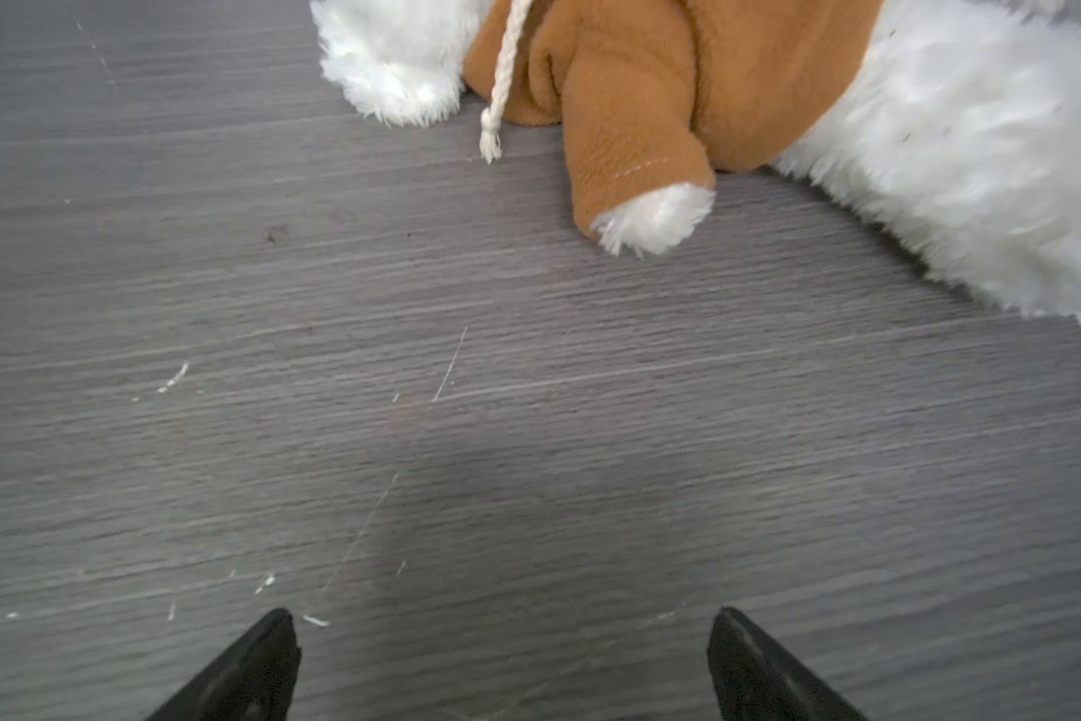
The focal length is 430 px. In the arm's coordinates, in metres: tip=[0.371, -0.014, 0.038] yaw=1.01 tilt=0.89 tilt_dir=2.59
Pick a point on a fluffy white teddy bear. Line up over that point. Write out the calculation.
Fluffy white teddy bear: at (980, 165)
Going straight down, the gripper lands at: (513, 621)
Offset right in the picture ≈ 0.136 m
Offset up in the picture ≈ 0.115 m
Picture right, in the arm's axes = (cos(yaw), sin(yaw)) = (cos(1.01), sin(1.01)) = (0.532, 0.847)
Picture up, in the arm's axes = (-sin(yaw), cos(yaw)) = (-0.847, 0.532)
Move = offset right · picture right + offset up · picture up = 0.136 · (0.532, 0.847) + 0.115 · (-0.847, 0.532) = (-0.025, 0.176) m
New position = tip + move = (0.371, -0.014) + (-0.025, 0.176) = (0.346, 0.162) m
Distance to move = √((-0.025)² + 0.176²) = 0.178 m
Lined up before moving (within 0.02 m)? 0.178 ≥ 0.02, so no
